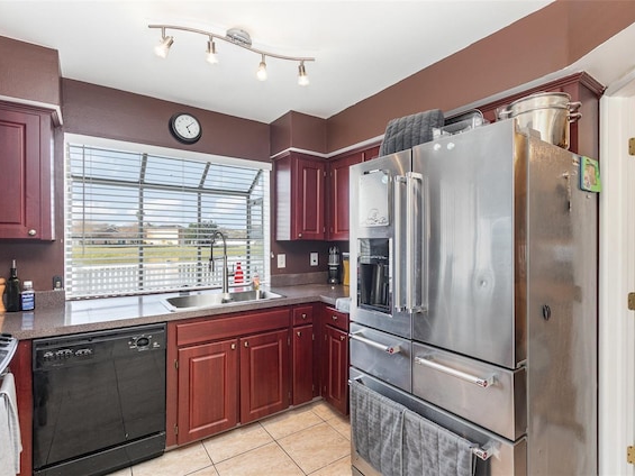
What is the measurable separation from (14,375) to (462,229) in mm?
2342

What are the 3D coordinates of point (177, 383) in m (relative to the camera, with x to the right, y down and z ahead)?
(-0.91, 0.95, 2.23)

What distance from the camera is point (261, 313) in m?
2.54

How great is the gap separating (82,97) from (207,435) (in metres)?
2.57

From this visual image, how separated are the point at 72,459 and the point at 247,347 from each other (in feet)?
3.63

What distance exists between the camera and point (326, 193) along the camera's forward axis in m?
3.36

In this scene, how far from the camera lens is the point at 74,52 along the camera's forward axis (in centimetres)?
216

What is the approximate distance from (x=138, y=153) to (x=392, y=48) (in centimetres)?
208

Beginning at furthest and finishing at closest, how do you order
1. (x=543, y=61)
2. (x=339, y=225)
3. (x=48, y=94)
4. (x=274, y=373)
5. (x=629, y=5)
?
1. (x=339, y=225)
2. (x=274, y=373)
3. (x=48, y=94)
4. (x=543, y=61)
5. (x=629, y=5)

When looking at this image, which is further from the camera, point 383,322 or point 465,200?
point 383,322

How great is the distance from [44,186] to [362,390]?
2.26 meters

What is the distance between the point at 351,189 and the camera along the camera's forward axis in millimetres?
1972

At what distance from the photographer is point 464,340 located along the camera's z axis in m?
1.36

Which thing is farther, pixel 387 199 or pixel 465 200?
pixel 387 199

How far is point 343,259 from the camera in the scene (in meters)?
3.58

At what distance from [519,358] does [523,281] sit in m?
0.28

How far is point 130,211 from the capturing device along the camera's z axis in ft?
9.14

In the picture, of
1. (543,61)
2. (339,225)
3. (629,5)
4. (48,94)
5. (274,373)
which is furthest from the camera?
(339,225)

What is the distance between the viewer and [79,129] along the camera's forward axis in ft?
8.32

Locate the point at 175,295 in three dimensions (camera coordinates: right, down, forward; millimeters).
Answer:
(-1148, 472, 2796)

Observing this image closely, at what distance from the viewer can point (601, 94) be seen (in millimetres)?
1703

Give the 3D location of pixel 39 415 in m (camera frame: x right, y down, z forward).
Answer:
(-1.48, 0.95, 1.86)

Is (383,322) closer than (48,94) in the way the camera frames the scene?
Yes
